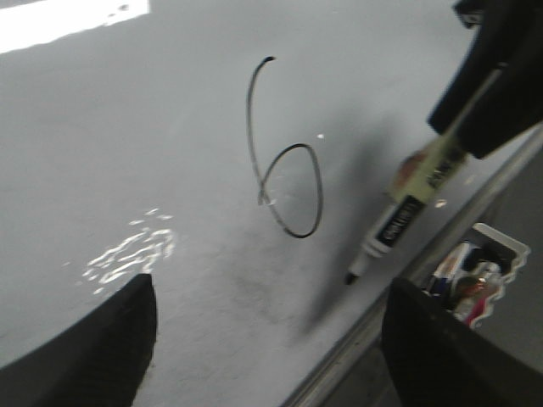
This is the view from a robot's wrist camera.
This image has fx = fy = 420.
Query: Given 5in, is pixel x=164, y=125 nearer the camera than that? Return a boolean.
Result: False
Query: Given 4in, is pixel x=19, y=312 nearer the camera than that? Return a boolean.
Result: False
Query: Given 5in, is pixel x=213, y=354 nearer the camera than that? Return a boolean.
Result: False
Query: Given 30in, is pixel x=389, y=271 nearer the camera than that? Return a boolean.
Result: True
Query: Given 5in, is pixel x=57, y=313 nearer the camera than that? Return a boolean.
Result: False
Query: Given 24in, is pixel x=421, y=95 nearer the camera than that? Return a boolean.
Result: True
